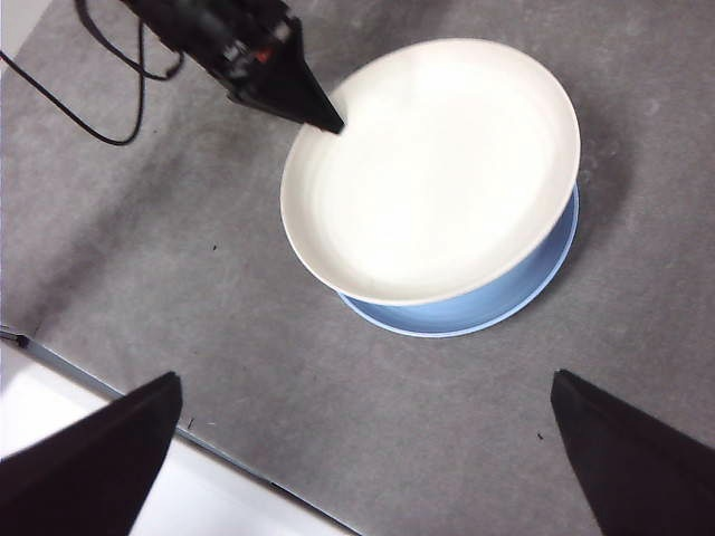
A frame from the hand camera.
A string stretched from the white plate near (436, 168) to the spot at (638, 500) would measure 30.3 cm.
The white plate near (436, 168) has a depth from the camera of 37.0 cm.
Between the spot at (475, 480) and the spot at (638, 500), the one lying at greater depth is the spot at (475, 480).
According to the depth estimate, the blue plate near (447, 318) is 36.6 cm from the camera.
